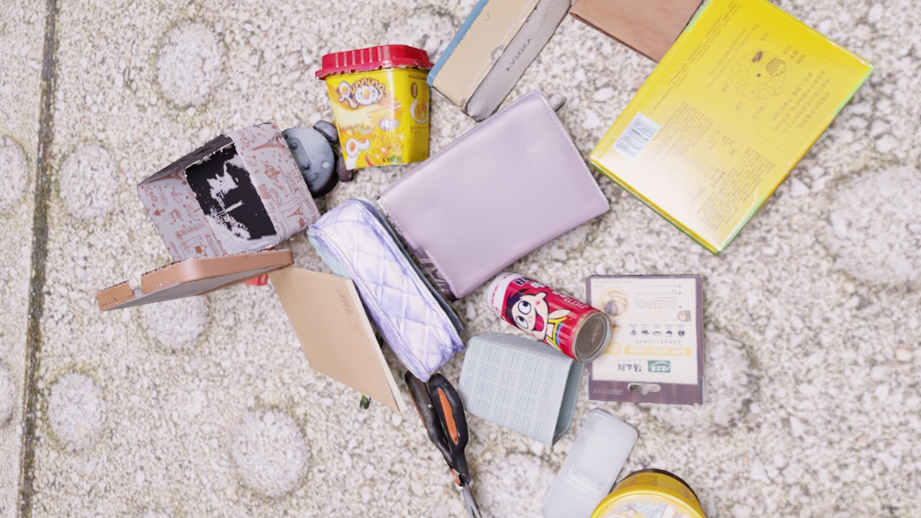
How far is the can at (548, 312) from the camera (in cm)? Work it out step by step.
Opposite edges: (489, 285), (608, 344)
Physical span ≈ 13.5 cm
Span in the image = sqrt((608 - 489)^2 + (344 - 285)^2) = 133 px
Focal length ≈ 660 px
Depth = focal length * physical span / span in the image = 660 * 13.5 / 133 = 67.0 cm
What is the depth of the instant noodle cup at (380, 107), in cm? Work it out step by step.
Opposite edges: (376, 46), (375, 166)
Physical span ≈ 13.5 cm
Span in the image = sqrt((376 - 375)^2 + (166 - 46)^2) = 120 px
Depth = focal length * physical span / span in the image = 660 * 13.5 / 120 = 74.2 cm
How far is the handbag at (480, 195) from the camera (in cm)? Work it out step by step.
Opposite edges: (408, 248), (576, 147)
Physical span ≈ 20.4 cm
Span in the image = sqrt((576 - 408)^2 + (248 - 147)^2) = 196 px
Depth = focal length * physical span / span in the image = 660 * 20.4 / 196 = 68.7 cm
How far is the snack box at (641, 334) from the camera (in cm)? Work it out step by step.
Opposite edges: (644, 275), (644, 403)
Physical span ≈ 12.9 cm
Span in the image = 403 - 275 = 128 px
Depth = focal length * physical span / span in the image = 660 * 12.9 / 128 = 66.5 cm
